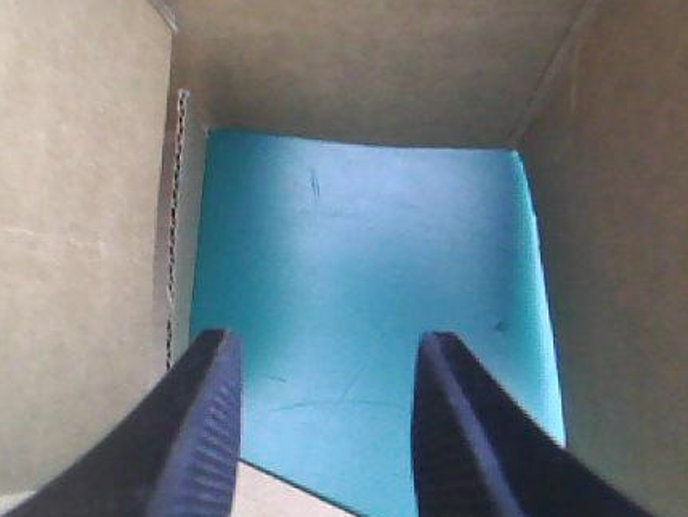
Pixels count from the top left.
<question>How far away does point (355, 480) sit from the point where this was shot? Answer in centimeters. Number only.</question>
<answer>27.0</answer>
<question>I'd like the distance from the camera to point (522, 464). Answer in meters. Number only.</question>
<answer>0.086</answer>
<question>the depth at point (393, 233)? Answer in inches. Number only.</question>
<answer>10.5</answer>
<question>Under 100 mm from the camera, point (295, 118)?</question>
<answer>No</answer>
